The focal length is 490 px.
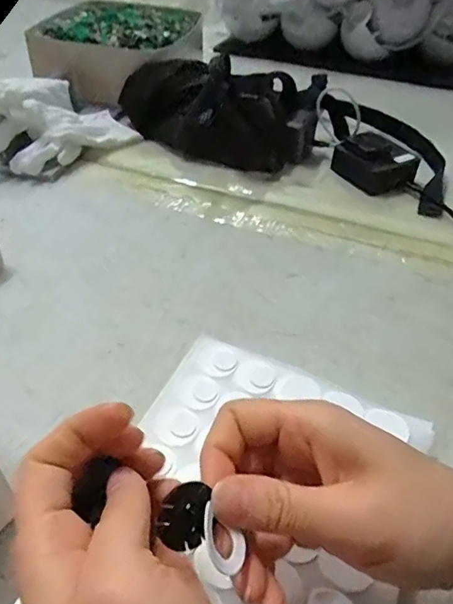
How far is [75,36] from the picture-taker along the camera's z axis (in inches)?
25.68

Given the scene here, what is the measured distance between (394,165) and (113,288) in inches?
13.64

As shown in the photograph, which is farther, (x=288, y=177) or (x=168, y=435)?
(x=288, y=177)

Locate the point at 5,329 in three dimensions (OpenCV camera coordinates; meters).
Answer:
(-0.178, 0.022, 0.394)

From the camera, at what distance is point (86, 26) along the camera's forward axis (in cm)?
68.7

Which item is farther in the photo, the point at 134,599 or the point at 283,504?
the point at 283,504

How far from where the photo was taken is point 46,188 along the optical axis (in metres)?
0.548

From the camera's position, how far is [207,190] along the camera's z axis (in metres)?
0.551

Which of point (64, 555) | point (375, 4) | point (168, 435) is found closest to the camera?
point (64, 555)

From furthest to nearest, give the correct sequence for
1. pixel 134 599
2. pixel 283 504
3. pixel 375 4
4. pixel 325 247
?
pixel 375 4 → pixel 325 247 → pixel 283 504 → pixel 134 599

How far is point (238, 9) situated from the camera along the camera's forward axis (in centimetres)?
82.9

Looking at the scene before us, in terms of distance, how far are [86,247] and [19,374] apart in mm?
157

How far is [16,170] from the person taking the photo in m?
0.542

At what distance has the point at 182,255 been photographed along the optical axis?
1.550ft

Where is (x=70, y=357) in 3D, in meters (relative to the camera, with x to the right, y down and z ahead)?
(-0.120, 0.043, 0.378)

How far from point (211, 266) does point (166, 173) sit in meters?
0.181

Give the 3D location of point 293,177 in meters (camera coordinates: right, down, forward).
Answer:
(0.081, -0.150, 0.590)

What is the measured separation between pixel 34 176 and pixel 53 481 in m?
0.447

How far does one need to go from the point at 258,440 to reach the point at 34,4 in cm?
121.0

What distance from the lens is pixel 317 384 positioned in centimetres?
34.3

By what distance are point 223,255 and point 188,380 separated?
6.67 inches

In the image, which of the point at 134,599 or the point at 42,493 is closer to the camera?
the point at 134,599

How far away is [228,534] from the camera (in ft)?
0.662
